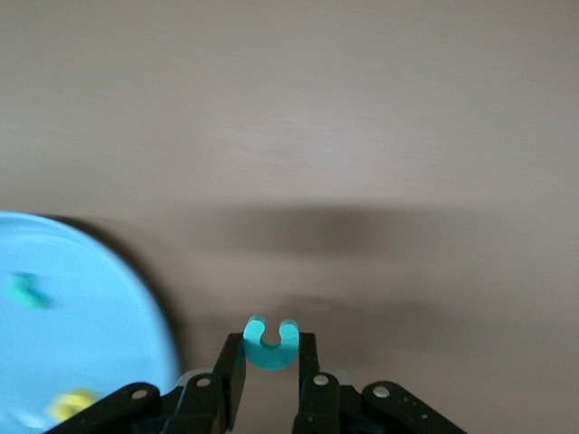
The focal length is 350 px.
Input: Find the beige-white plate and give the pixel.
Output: This photo doesn't show any beige-white plate.
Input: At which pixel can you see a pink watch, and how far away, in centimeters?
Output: There isn't a pink watch in this view.
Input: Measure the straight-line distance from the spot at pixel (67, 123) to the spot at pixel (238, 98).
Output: approx. 11.0 cm
